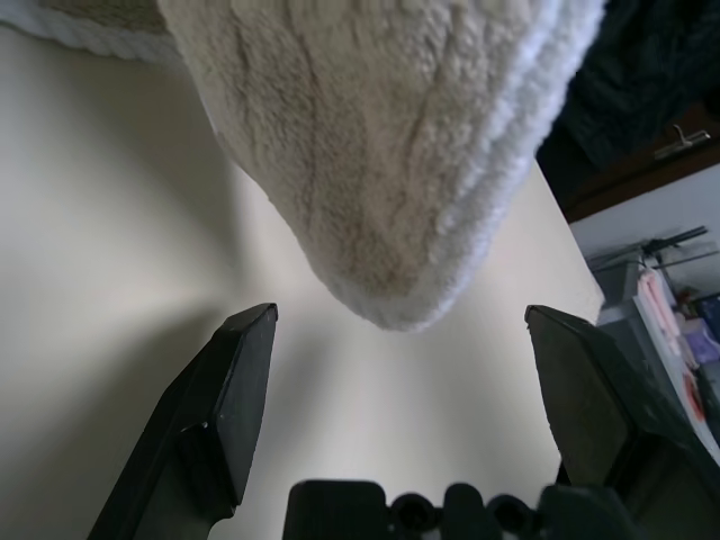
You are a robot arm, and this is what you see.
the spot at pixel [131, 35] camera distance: 14.4 cm
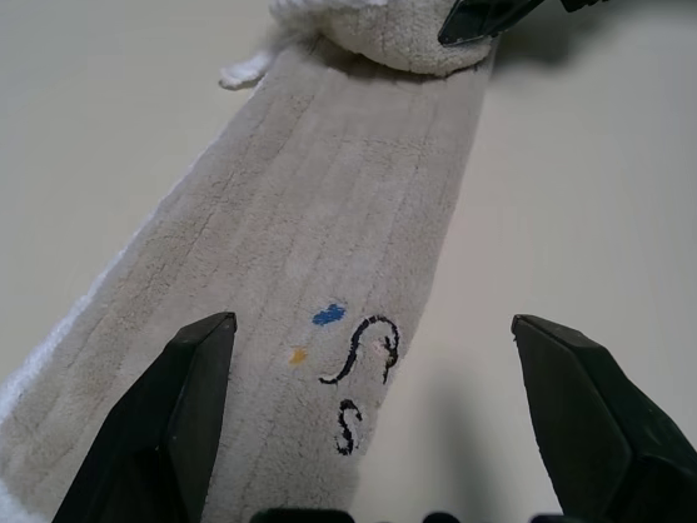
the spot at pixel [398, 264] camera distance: 18.1 cm
